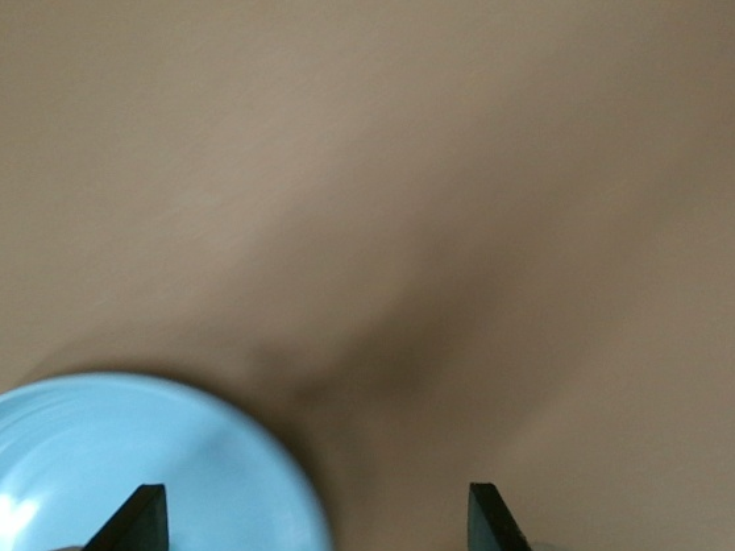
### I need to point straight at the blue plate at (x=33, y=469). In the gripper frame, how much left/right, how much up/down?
It's 14.0 cm left and 2.3 cm down.

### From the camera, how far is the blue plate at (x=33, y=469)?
Looks like 23.8 cm.

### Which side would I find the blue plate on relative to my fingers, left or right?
Left, that's it.

